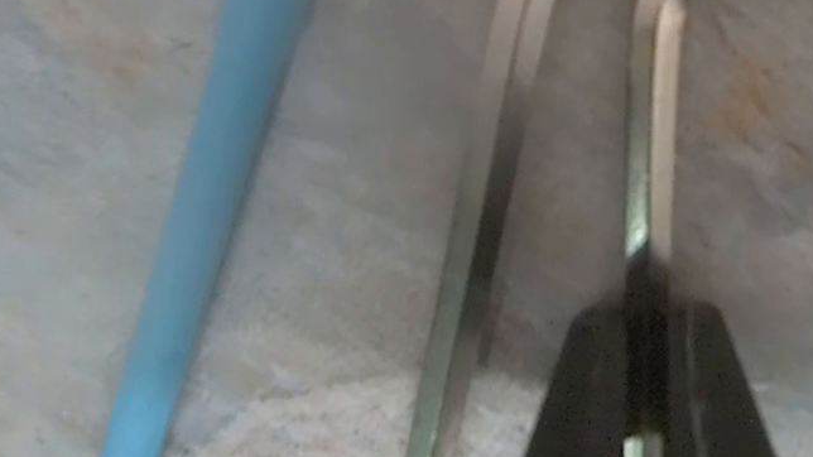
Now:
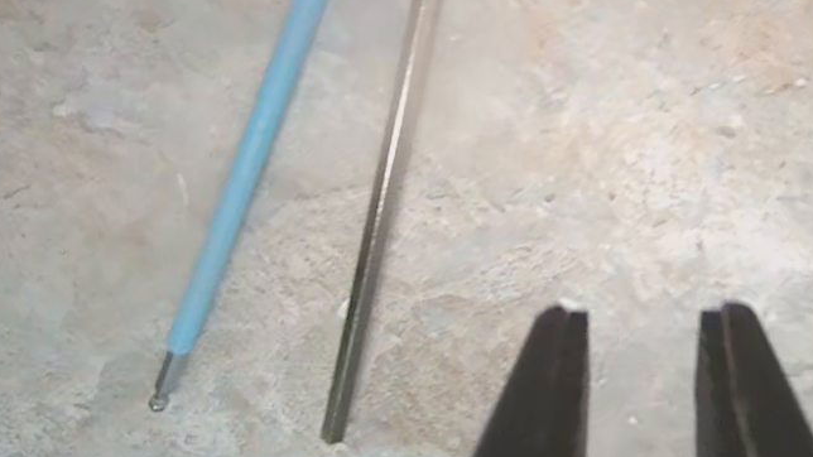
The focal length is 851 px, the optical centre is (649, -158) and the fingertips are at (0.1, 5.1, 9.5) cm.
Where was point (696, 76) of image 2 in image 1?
out of view
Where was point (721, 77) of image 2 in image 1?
out of view
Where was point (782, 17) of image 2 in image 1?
out of view
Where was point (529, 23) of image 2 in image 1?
[737, 68]
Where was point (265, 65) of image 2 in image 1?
[174, 170]
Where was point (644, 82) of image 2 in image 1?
out of view
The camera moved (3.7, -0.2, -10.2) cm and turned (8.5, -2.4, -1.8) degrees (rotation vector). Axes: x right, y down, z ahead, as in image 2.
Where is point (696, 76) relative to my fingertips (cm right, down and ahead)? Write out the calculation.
In image 1: out of view, so can't triangulate
Depth by eye ≈ 18.2 cm
Right of the camera ≈ 1.0 cm
Down from the camera ≈ 4.6 cm
Offset = (right, down, depth) - fingertips = (1.0, 4.6, 18.2) - (0.1, 5.1, 9.5) = (0.9, -0.5, 8.7) cm
If I closed now, would that point be between the fingertips? no
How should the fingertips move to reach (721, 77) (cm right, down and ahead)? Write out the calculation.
In image 1: out of view, so can't triangulate
Depth by eye ≈ 18.2 cm
Right of the camera ≈ 1.5 cm
Down from the camera ≈ 4.7 cm
Offset = (right, down, depth) - fingertips = (1.5, 4.7, 18.2) - (0.1, 5.1, 9.5) = (1.4, -0.4, 8.7) cm
If I closed now, would that point be between the fingertips? no
